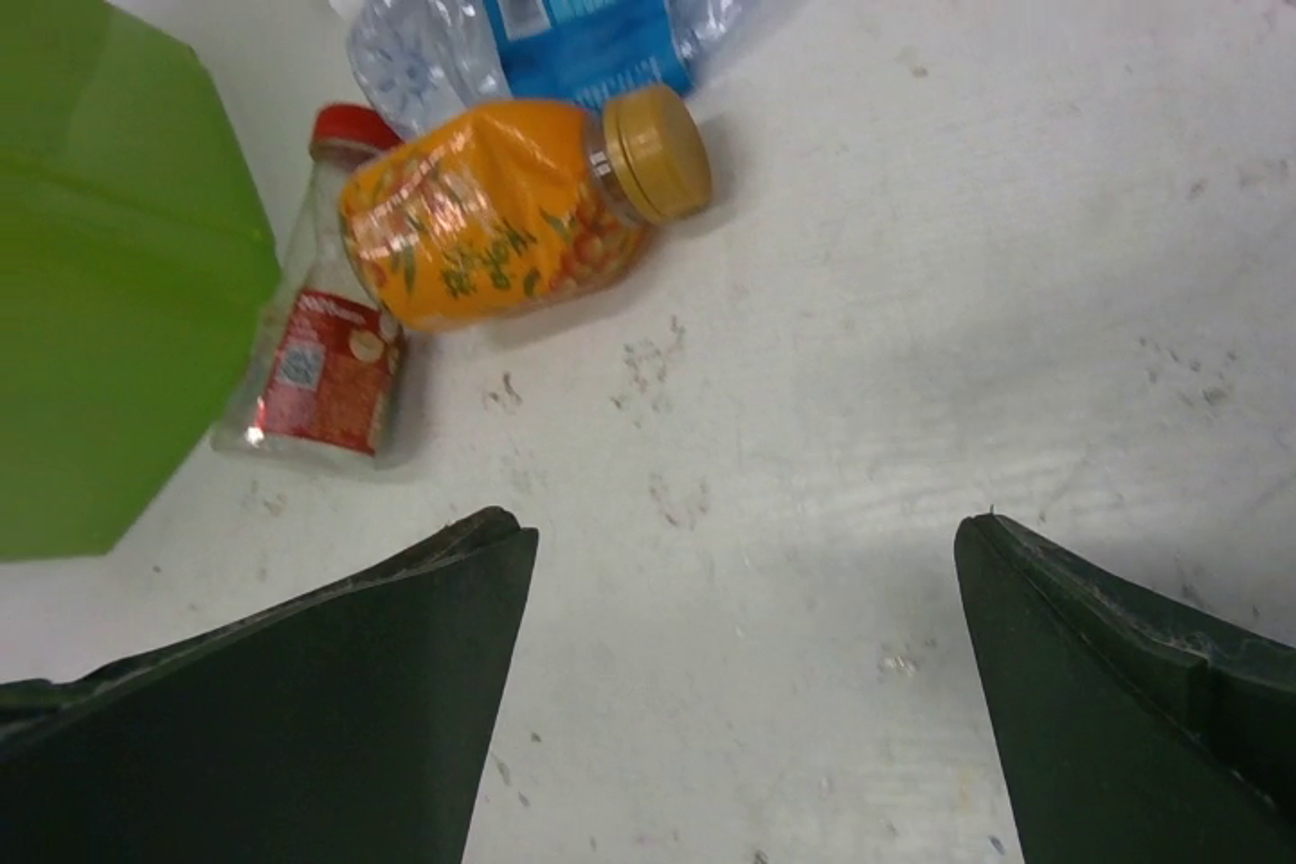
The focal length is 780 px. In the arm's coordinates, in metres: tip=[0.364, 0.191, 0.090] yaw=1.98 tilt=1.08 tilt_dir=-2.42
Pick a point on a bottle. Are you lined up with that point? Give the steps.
Bottle: pixel (501, 216)
Spot straight below the gripper: (891, 528)
Gap right in the image ≈ -0.109 m
Gap up in the image ≈ 0.098 m
Image right, in the arm's axes = (cos(yaw), sin(yaw)) = (cos(1.98), sin(1.98)) = (-0.398, 0.917)
Image up, in the arm's axes = (-sin(yaw), cos(yaw)) = (-0.917, -0.398)
Move = gap right * image right + gap up * image up = -0.109 * (-0.398, 0.917) + 0.098 * (-0.917, -0.398) = (-0.046, -0.139) m
Goal = tip + move = (0.364, 0.191) + (-0.046, -0.139) = (0.318, 0.052) m
Length of the move = sqrt((-0.046)^2 + (-0.139)^2) = 0.146 m
Lined up (within 0.02 m)? 0.146 >= 0.02, so no
